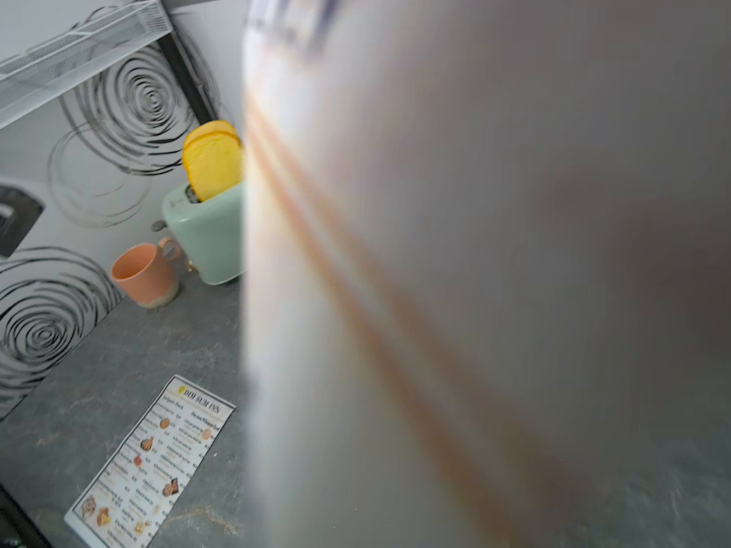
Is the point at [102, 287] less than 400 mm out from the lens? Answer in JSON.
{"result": false}
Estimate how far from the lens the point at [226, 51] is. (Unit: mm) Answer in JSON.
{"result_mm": 757}
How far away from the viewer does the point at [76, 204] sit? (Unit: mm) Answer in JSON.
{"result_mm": 693}
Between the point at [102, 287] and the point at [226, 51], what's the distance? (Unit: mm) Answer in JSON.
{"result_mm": 550}
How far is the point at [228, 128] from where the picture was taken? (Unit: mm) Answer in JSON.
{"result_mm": 613}
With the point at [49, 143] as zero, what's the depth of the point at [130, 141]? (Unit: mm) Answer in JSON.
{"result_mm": 120}
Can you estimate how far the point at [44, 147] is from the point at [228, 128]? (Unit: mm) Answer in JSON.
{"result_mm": 347}
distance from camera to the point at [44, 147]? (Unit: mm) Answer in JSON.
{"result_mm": 630}
